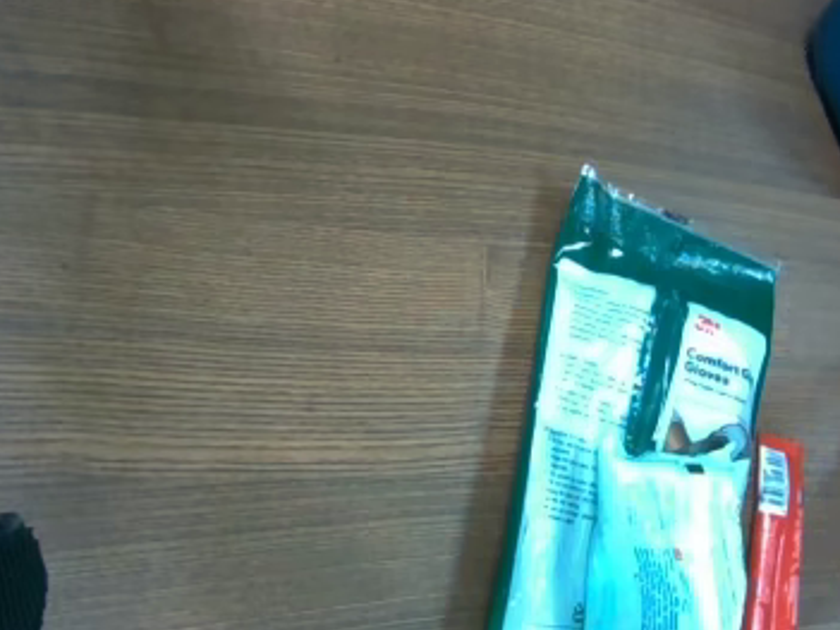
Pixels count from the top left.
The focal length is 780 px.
The green packet is located 245mm from the end effector's fingertips.
